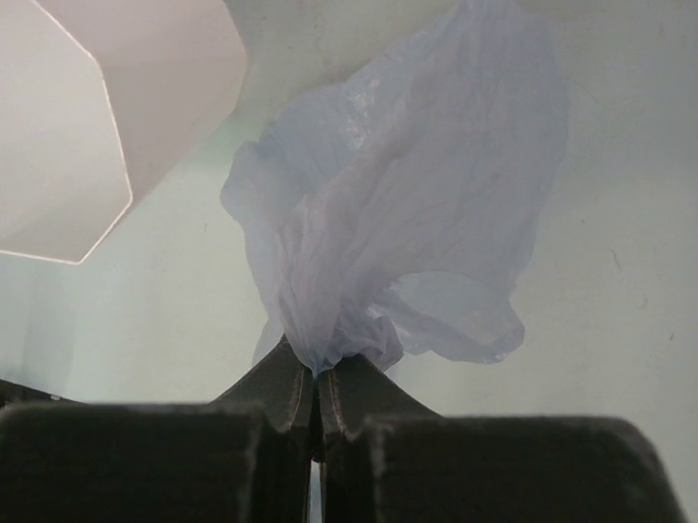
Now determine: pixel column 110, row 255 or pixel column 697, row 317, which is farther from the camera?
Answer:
Pixel column 110, row 255
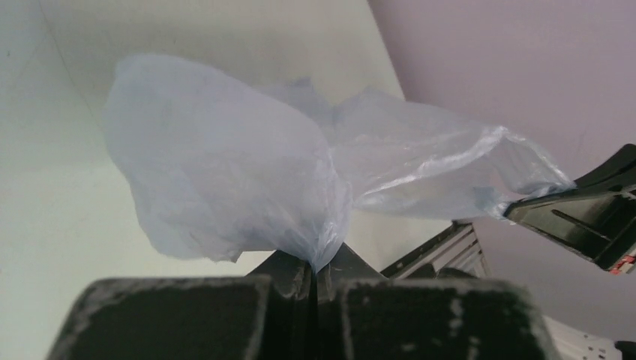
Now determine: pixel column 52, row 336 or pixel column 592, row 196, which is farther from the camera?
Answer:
Pixel column 52, row 336
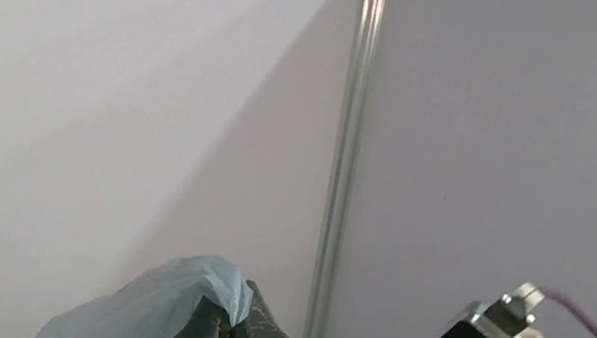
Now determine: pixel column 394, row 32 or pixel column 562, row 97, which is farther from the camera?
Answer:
Pixel column 394, row 32
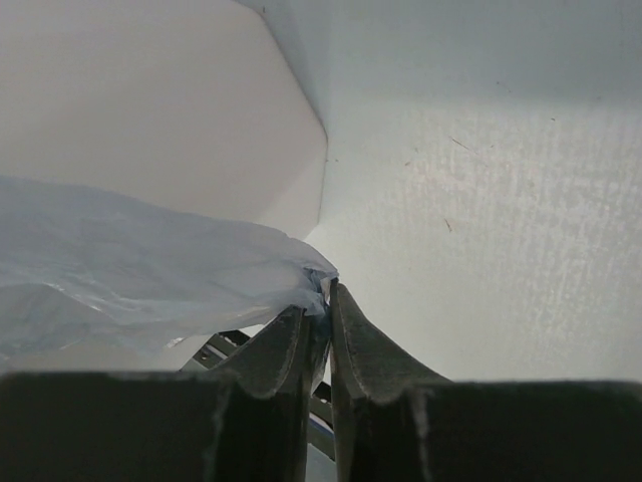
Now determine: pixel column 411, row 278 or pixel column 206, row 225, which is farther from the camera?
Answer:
Pixel column 411, row 278
